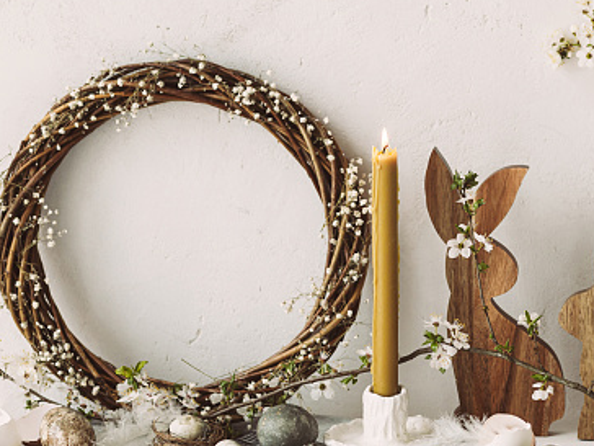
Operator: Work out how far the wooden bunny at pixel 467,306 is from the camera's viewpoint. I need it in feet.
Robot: 4.3ft
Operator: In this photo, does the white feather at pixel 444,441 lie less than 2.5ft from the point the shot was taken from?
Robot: no
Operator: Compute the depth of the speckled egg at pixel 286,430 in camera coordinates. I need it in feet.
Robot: 4.2ft
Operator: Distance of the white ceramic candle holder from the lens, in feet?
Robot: 4.2ft
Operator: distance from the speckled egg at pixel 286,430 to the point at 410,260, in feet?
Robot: 0.7ft
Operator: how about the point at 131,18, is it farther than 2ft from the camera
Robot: yes
